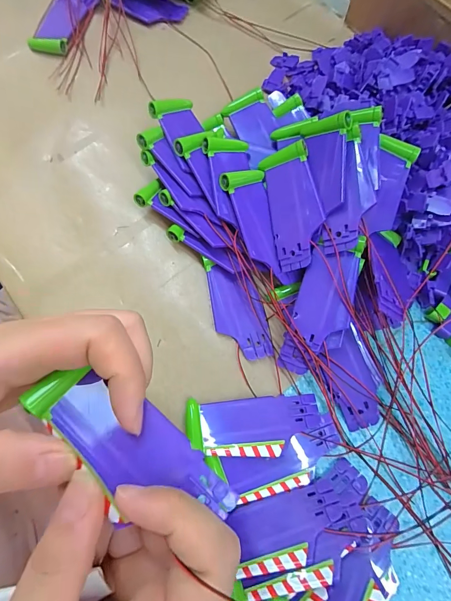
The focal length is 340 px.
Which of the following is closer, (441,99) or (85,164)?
(441,99)

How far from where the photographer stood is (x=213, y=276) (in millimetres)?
264

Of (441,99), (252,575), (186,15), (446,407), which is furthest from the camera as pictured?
(186,15)

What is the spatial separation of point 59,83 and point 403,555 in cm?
47.2

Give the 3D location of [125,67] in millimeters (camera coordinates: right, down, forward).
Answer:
(-100, -235, 342)

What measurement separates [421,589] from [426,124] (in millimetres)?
320

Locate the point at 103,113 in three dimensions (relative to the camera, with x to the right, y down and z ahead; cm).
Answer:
(-11.5, -17.7, 32.1)

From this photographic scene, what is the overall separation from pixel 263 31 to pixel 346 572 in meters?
0.453

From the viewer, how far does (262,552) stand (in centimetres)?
19.5

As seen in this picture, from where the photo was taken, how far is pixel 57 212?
29.0cm

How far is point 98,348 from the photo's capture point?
0.128 metres

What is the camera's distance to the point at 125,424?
0.428ft

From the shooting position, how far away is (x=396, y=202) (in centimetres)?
24.6

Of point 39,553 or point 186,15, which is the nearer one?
point 39,553

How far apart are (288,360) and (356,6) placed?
1.199 feet

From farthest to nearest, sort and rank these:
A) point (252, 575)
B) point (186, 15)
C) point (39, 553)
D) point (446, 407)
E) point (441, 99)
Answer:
point (186, 15) → point (441, 99) → point (446, 407) → point (252, 575) → point (39, 553)

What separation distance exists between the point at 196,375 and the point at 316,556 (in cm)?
12.8

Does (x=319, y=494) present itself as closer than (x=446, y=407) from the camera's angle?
Yes

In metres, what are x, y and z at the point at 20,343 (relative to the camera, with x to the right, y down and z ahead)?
(-0.078, 0.016, 0.129)

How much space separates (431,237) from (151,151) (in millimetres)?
225

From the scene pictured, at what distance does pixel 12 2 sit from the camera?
0.372m

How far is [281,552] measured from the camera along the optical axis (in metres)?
0.194

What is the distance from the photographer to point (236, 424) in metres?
0.228
